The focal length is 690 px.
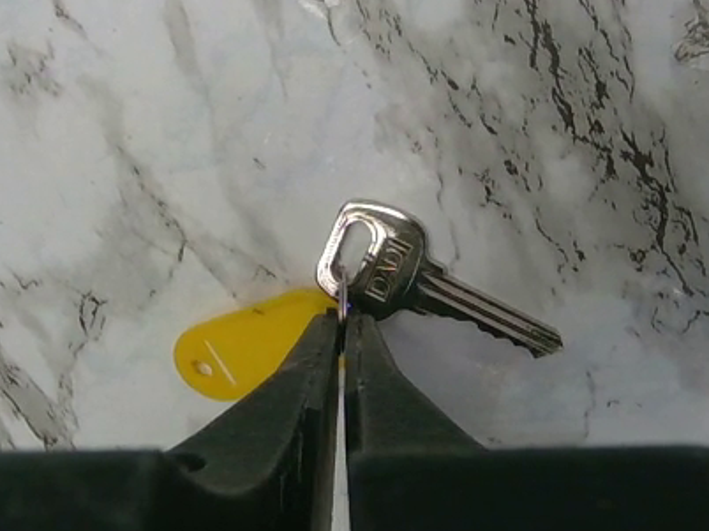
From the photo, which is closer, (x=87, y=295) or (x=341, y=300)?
(x=341, y=300)

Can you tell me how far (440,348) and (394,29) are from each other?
6.7cm

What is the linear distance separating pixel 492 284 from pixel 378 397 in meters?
0.053

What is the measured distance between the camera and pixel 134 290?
17.3cm

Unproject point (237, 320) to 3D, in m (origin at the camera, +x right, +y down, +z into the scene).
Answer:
(-0.027, 0.013, 0.164)

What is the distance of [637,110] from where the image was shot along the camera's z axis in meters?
0.121

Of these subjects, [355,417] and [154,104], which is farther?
[154,104]

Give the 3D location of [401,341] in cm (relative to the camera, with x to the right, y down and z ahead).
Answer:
(1.0, 1.6, 15.3)

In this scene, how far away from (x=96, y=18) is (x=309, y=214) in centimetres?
6.3

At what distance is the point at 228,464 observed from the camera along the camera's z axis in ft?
0.246

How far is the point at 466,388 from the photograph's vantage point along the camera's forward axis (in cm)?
15.3

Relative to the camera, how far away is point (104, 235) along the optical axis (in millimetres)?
170

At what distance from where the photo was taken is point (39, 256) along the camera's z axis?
0.589 ft

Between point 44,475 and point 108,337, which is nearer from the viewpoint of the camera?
point 44,475

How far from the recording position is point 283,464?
0.243ft

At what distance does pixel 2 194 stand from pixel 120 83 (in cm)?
4.9

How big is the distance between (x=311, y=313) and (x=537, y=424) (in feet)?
0.181

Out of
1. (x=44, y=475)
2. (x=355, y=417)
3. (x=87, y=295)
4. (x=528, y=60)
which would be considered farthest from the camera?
(x=87, y=295)

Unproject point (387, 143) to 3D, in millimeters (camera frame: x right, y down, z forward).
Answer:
(7, -24, 138)

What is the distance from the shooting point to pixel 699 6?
0.112m

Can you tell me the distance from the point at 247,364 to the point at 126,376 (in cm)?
4.0

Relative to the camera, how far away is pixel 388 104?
135 millimetres

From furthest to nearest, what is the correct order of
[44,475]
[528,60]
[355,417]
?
[528,60]
[355,417]
[44,475]
